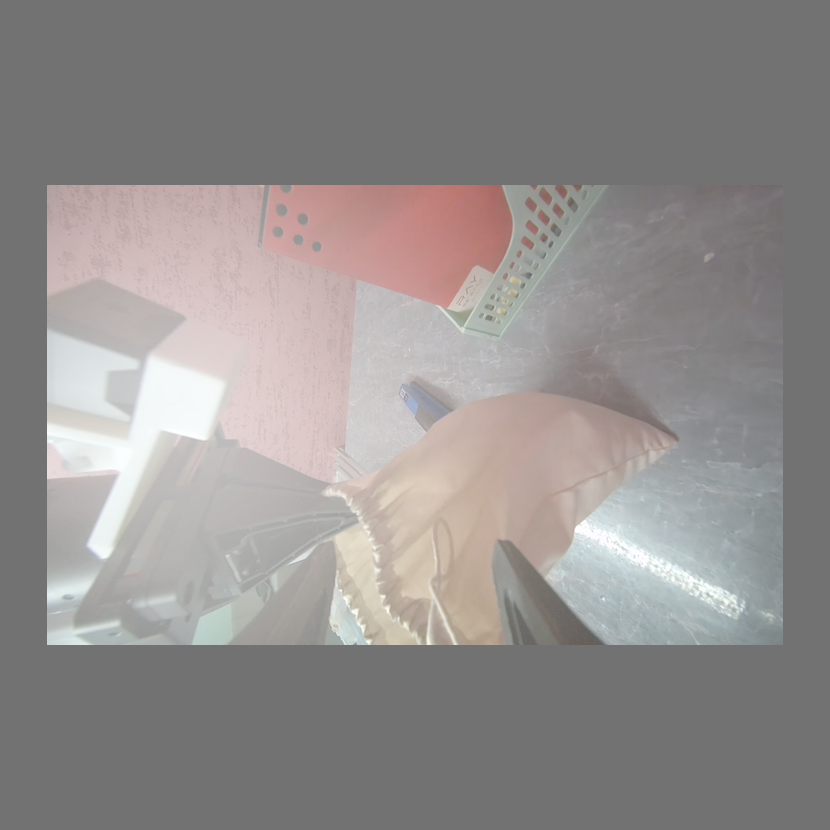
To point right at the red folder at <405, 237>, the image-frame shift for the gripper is up.
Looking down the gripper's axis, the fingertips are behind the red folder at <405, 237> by 22cm.
